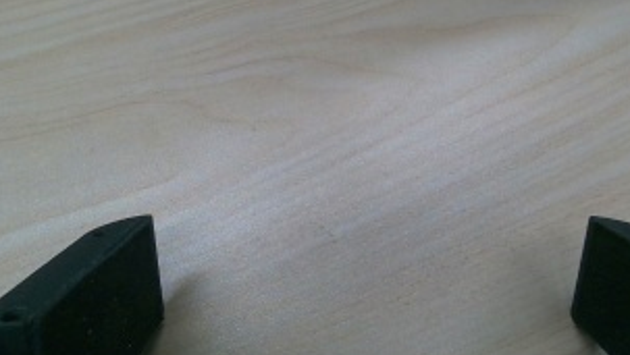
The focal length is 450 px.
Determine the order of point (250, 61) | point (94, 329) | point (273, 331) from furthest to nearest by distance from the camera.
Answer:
point (250, 61) > point (273, 331) > point (94, 329)

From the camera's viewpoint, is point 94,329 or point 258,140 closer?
point 94,329

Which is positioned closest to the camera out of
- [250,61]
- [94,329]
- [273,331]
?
[94,329]

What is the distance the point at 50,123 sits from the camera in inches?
6.63

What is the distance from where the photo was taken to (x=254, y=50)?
0.610ft

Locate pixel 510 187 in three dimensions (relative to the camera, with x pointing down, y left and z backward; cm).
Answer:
(0.4, -6.7, -15.3)

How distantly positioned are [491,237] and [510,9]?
0.368ft

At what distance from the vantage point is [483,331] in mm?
129

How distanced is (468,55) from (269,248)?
113 millimetres

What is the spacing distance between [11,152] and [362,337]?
138 millimetres

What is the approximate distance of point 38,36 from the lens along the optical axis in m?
0.19

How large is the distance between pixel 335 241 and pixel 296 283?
0.72 inches

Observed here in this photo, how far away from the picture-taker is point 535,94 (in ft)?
0.57

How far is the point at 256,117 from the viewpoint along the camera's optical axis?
169 millimetres

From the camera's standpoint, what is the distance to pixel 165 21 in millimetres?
195

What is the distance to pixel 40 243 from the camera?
5.65 inches

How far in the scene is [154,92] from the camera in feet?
0.57

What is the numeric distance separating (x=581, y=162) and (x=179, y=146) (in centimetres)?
14.3

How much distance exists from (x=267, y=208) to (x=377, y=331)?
2.07 inches

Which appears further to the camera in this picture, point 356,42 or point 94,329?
point 356,42

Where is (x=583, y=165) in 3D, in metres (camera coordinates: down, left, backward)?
(-0.004, -0.096, -0.158)

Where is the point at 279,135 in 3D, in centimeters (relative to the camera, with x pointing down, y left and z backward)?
(-1.5, 1.3, -16.4)
